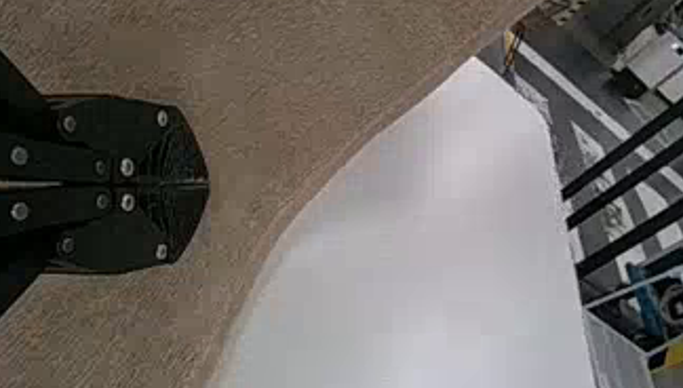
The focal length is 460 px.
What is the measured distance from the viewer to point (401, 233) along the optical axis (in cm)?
30.6

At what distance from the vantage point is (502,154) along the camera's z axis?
1.565 ft

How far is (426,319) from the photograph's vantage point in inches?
10.66

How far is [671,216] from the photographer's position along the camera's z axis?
1712 mm

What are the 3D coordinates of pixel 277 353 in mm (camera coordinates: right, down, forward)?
(-29, 71, 209)

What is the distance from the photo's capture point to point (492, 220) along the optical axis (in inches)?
15.01

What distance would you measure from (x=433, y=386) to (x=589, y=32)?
780.3 centimetres

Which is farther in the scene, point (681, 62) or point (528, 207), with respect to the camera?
point (681, 62)

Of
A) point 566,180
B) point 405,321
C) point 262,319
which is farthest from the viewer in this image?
point 566,180

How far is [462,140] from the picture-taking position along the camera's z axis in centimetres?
44.6

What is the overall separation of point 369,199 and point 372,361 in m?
0.11

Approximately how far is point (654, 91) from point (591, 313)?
19.356 ft

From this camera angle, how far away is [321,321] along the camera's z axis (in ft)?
0.76

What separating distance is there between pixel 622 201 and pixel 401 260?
12.693 feet

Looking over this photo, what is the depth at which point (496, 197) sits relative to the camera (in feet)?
1.35

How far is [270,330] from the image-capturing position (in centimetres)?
21.4

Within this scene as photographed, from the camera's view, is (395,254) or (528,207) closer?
(395,254)

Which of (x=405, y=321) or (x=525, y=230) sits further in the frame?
(x=525, y=230)

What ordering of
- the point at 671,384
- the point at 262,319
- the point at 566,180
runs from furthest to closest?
the point at 566,180 > the point at 671,384 > the point at 262,319

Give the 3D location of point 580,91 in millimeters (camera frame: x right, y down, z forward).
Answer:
(2806, -1200, 5196)

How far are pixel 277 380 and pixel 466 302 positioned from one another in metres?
0.15

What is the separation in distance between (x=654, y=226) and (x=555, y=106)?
2.67 metres

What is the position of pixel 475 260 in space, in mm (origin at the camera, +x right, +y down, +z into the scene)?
(98, 49, 333)
